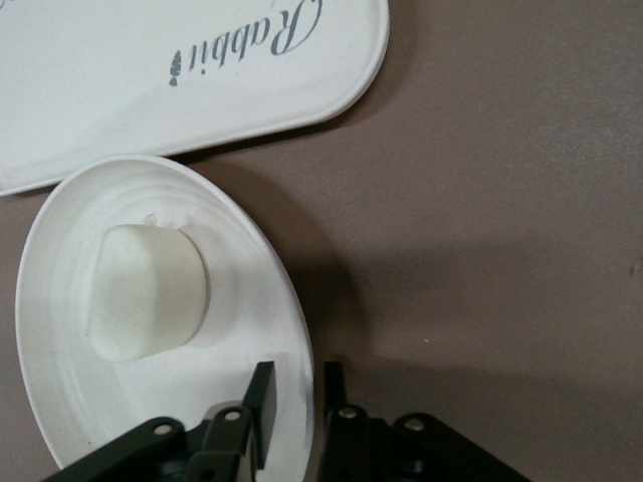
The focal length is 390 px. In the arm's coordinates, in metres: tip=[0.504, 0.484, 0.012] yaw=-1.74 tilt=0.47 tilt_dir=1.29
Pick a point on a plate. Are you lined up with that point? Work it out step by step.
Plate: at (87, 399)
Going straight down, the gripper lands at: (298, 384)
Gap right in the picture ≈ -0.146 m
Gap up in the picture ≈ -0.036 m
Picture right, in the arm's axes = (cos(yaw), sin(yaw)) = (cos(-1.74), sin(-1.74)) = (-0.168, -0.986)
Picture up, in the arm's axes = (-sin(yaw), cos(yaw)) = (0.986, -0.168)
Move = gap right × picture right + gap up × picture up = -0.146 × (-0.168, -0.986) + (-0.036) × (0.986, -0.168) = (-0.011, 0.150) m
Goal = tip + move = (0.504, 0.484) + (-0.011, 0.150) = (0.493, 0.634) m
Length of the move = √((-0.011)² + 0.150²) = 0.150 m
Lined up (within 0.02 m)? 0.150 ≥ 0.02, so no
